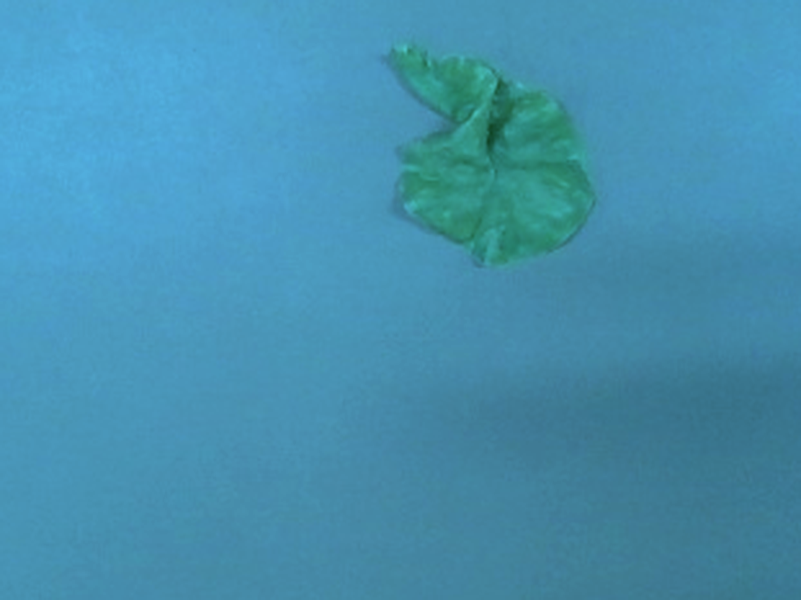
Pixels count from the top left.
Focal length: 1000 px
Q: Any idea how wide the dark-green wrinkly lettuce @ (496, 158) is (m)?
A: 0.109 m or so.
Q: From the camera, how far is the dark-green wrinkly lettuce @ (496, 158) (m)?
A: It's roughly 0.596 m from the lens.
